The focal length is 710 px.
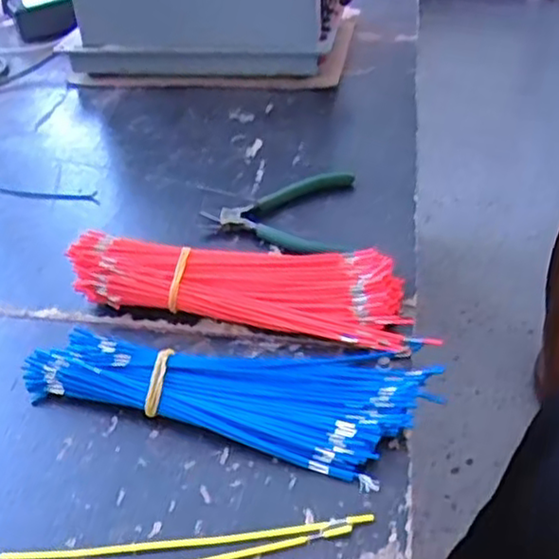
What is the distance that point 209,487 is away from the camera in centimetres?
41.3

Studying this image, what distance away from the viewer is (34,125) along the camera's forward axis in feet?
2.696

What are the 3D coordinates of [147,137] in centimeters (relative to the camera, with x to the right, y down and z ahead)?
(-14.6, -15.6, 78.0)

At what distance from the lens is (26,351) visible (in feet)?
1.665

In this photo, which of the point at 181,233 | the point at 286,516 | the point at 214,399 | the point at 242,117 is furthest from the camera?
the point at 242,117

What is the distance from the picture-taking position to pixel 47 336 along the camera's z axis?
0.518m

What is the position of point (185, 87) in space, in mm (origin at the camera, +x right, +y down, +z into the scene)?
(-116, -234, 866)

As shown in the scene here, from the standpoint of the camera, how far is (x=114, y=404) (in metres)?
0.459

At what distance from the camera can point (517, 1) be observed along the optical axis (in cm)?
221.3

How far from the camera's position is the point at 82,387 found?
1.518ft

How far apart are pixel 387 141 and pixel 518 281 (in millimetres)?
729

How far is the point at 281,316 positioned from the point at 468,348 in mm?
806

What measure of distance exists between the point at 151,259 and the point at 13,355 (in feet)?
0.399

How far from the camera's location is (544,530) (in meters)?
0.500

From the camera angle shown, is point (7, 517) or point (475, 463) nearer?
point (7, 517)

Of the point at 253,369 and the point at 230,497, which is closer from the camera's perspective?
the point at 230,497

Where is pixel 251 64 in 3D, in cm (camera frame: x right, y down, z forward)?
(-3.4, -25.4, 84.3)

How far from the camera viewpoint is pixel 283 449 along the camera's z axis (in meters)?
0.424

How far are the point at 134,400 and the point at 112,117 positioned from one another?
1.530 ft

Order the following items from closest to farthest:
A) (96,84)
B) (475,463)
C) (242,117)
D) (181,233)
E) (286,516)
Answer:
(286,516), (181,233), (242,117), (96,84), (475,463)

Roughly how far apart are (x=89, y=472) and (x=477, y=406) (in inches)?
33.21

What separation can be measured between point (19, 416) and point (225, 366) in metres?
0.141
